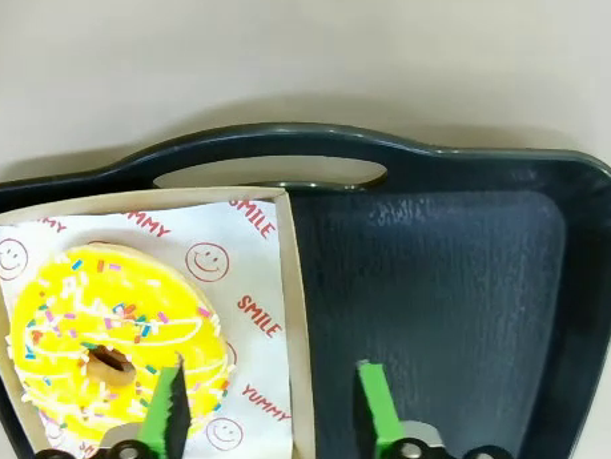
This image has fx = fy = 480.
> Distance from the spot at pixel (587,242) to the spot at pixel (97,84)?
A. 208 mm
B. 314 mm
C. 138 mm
A.
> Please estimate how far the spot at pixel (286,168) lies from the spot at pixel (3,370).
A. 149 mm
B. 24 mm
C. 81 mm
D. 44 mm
A.
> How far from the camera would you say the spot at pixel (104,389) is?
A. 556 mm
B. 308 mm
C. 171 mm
C.
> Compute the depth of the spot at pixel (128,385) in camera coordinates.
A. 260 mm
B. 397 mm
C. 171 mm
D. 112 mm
C.
